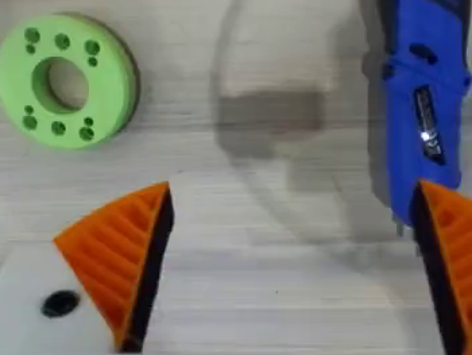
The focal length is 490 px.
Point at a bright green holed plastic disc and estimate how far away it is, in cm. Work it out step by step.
Pixel: (57, 37)
Endpoints: (66, 15), (66, 147)
Apparent size = 147 - 15 = 132 px
Real size ~ 8.6 cm
Distance from the camera = focal length * real size / apparent size = 490 * 8.6 / 132 = 31.9 cm
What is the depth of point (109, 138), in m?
0.346
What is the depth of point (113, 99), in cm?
32.4
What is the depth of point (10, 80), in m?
0.323
